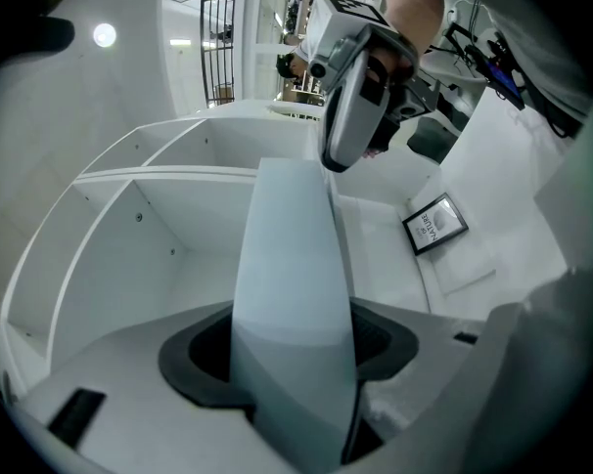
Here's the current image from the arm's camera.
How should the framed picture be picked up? gently, by the edges of its frame
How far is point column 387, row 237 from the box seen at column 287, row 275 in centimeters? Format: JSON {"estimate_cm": 53.3}
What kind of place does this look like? an indoor room with white shelving
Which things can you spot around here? There are empty white shelf compartments, a black-framed picture, a handheld gripper device, a person's arm, ceiling lights and some dark cables.
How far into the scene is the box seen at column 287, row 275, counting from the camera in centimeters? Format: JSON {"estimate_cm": 9.4}
